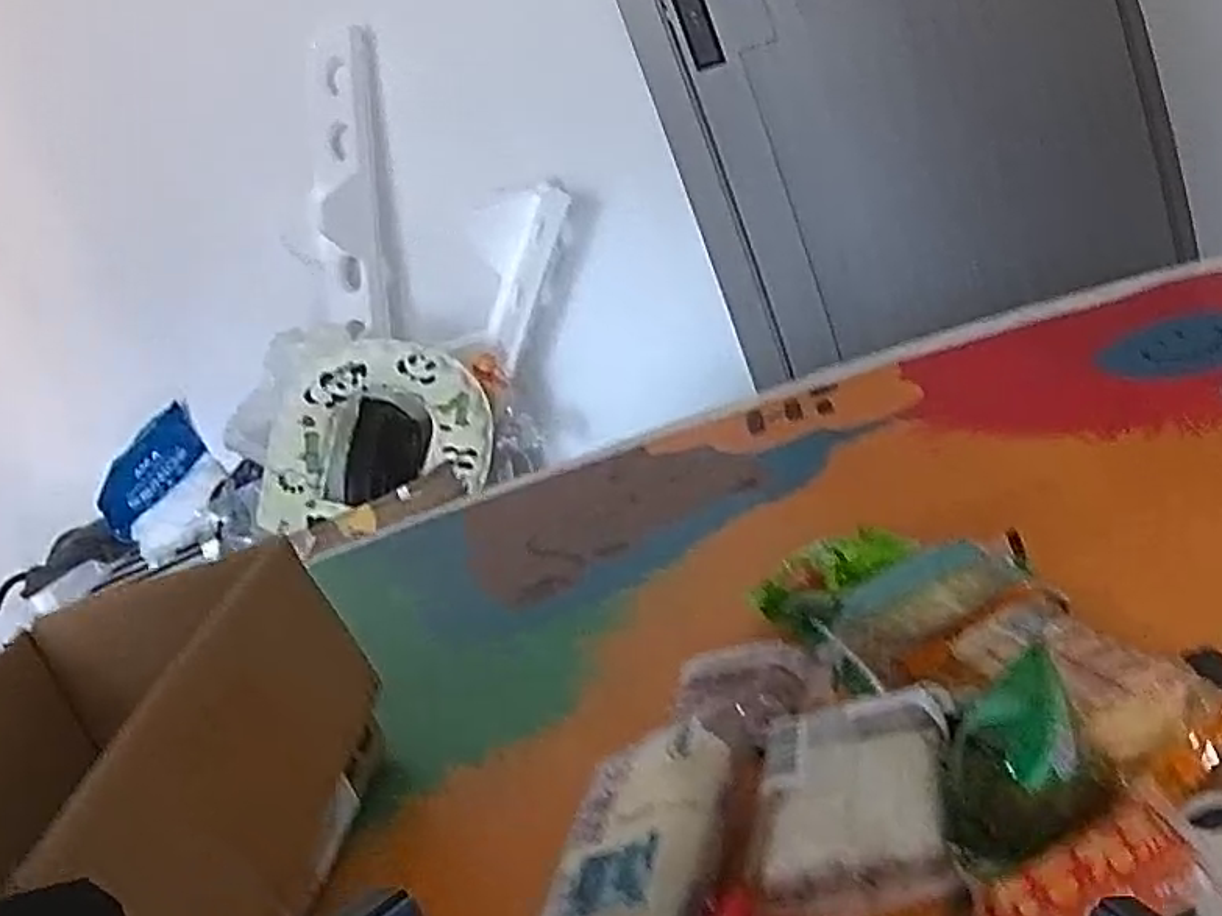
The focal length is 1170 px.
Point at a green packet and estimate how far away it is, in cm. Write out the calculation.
Pixel: (1021, 771)
Endpoints: (945, 792), (1078, 732)
Size in the image = sqrt((1078 - 945)^2 + (792 - 732)^2) = 146 px
Physical size ≈ 3.7 cm
Distance from the camera = focal length * physical size / size in the image = 1170 * 3.7 / 146 = 29.7 cm
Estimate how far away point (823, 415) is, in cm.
62.7
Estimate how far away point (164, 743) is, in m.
0.318
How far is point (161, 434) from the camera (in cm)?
202.9
